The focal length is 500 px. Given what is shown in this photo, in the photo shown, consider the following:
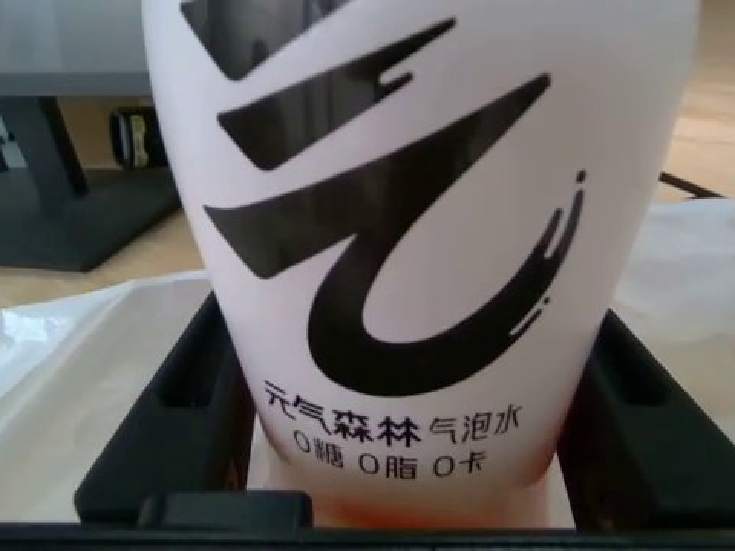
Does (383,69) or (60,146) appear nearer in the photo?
(383,69)

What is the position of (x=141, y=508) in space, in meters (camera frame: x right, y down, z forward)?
(-0.028, 0.029, 0.062)

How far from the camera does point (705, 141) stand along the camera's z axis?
32.9 centimetres

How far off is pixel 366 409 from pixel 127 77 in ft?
1.136

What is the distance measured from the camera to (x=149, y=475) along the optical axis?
0.219 ft

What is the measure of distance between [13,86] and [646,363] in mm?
432

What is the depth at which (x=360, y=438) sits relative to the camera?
7.2 cm

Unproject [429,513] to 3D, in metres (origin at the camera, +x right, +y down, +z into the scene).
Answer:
(0.010, 0.038, 0.079)

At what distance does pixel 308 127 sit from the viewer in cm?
5.1

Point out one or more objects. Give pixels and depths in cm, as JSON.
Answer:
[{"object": "bottle", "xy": [408, 228], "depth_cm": 5.5}]

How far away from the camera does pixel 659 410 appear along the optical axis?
0.077 metres

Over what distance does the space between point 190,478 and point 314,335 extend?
26 millimetres

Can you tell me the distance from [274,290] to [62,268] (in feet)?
1.117

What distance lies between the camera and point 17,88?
0.352 m

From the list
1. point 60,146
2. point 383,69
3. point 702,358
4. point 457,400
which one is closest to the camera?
point 383,69

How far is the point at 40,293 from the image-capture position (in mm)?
322

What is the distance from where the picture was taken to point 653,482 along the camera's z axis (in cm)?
6.6

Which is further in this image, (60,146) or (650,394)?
(60,146)
